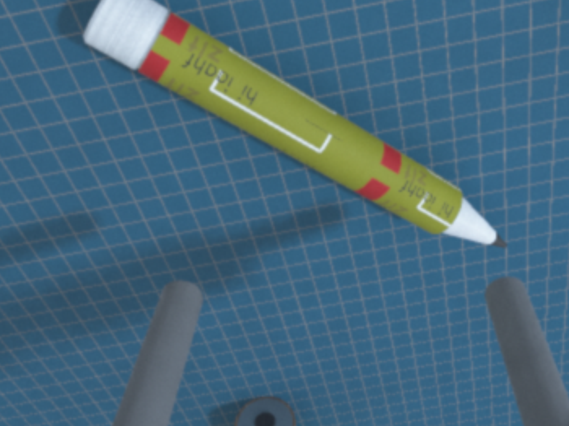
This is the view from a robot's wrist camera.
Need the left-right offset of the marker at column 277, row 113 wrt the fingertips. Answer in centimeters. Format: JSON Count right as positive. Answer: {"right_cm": -1.8}
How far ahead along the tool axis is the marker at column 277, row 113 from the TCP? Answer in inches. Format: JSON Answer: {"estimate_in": 1.4}
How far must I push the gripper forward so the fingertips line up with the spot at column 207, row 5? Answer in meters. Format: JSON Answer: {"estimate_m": 0.050}
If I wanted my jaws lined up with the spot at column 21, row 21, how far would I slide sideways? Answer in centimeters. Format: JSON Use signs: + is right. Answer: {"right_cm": -8.5}
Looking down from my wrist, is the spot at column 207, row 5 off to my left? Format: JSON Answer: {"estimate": true}
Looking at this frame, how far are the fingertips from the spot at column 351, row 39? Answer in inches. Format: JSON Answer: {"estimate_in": 2.8}
